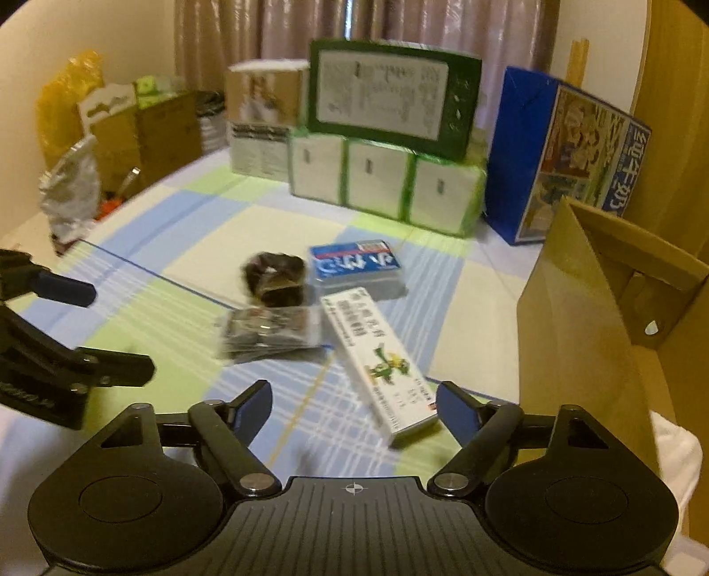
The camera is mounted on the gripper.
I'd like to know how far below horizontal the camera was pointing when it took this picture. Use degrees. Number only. 41
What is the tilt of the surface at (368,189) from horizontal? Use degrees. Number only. 89
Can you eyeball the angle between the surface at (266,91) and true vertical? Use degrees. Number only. 0
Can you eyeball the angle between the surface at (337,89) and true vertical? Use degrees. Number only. 1
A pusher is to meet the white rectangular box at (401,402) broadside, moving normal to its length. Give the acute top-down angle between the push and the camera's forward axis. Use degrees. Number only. 66
